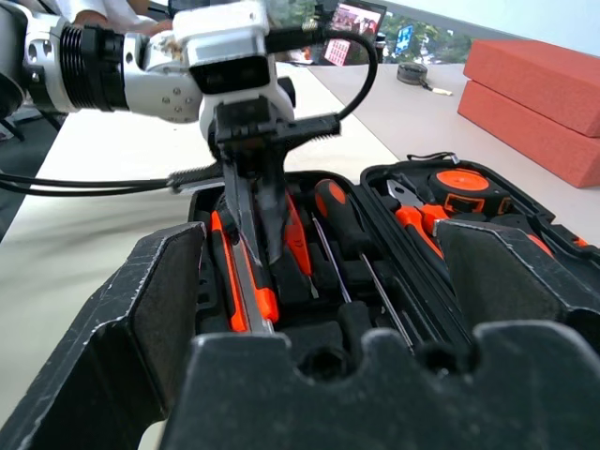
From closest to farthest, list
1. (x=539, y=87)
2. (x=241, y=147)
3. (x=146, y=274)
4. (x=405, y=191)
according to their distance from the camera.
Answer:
(x=146, y=274) < (x=241, y=147) < (x=405, y=191) < (x=539, y=87)

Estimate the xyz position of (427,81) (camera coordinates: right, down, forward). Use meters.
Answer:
(0.251, -0.271, 0.702)

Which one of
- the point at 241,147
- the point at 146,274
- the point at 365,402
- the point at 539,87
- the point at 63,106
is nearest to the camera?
the point at 365,402

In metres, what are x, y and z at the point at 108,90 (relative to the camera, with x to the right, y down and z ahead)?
(-0.132, -0.093, 0.257)

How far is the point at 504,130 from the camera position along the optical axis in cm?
47.7

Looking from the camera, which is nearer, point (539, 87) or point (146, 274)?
point (146, 274)

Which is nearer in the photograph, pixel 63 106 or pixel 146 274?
pixel 146 274

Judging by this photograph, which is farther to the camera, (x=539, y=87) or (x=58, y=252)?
(x=539, y=87)

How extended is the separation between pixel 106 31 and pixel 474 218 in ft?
1.011

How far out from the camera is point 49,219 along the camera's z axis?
30.5cm

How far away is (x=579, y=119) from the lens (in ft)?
1.265

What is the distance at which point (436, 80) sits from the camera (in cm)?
71.5

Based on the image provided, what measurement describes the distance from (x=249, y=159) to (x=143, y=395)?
177 millimetres

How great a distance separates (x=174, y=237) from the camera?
0.263 feet

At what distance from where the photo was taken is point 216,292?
22.4 cm

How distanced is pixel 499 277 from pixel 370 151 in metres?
0.397

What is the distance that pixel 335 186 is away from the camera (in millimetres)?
318

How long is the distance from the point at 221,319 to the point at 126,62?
0.184 m

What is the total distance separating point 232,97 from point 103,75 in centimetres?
10.6

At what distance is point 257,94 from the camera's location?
215 millimetres

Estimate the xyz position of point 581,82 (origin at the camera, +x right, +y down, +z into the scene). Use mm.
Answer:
(297, -146, 381)

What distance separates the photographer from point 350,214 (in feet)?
0.957

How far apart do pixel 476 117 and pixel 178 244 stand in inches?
21.63
